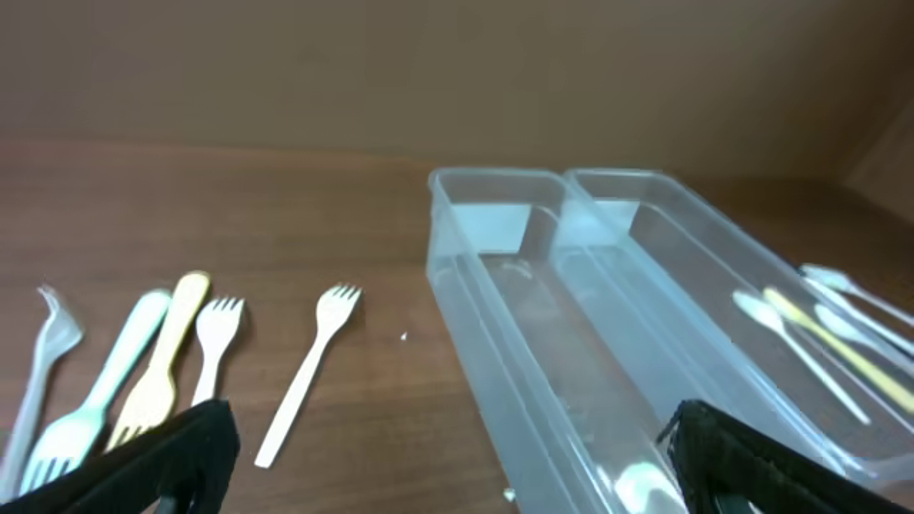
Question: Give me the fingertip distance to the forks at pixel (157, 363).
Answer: 28.3 centimeters

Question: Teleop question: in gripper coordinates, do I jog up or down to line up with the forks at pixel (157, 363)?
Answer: down

